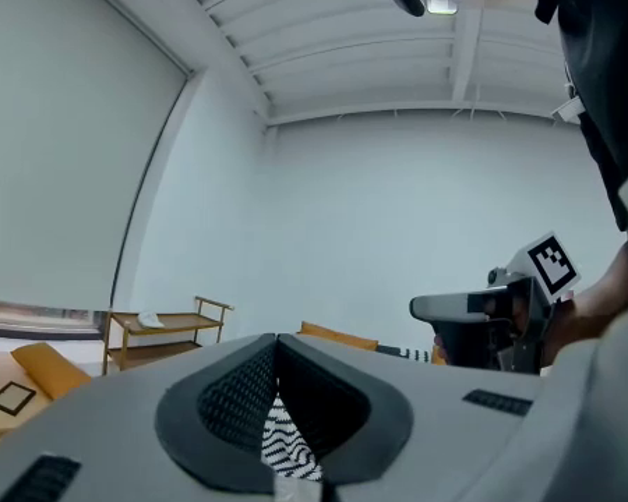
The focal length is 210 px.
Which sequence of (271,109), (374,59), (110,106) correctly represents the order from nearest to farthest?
(110,106), (374,59), (271,109)

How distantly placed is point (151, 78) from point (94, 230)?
116.0 cm

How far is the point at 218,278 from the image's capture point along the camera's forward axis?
1.676 metres

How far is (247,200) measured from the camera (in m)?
1.976

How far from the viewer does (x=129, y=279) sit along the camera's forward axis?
965 mm

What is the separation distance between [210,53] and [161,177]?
1154 mm

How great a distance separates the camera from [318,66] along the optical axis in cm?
155.3

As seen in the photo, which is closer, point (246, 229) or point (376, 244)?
point (376, 244)

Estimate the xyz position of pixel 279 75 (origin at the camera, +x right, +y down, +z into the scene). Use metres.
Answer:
(-0.281, -1.734, 1.660)

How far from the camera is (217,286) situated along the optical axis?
1.666m

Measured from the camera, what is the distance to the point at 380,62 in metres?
1.461

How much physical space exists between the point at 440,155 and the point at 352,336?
1.708 m

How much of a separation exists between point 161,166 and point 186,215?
38.0cm

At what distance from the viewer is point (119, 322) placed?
75.2 cm

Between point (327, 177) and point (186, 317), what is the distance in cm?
168.1

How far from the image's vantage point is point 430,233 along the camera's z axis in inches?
64.60

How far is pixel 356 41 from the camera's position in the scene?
4.177 feet

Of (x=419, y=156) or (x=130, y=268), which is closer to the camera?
(x=130, y=268)

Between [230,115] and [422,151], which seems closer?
[230,115]

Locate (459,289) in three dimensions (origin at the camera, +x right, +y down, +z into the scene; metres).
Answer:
(1.133, 0.309, 1.518)

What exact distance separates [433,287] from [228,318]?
172.5 centimetres

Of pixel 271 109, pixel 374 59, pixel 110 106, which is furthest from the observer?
pixel 271 109

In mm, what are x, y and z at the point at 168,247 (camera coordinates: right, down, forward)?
(-943, -8, 1168)
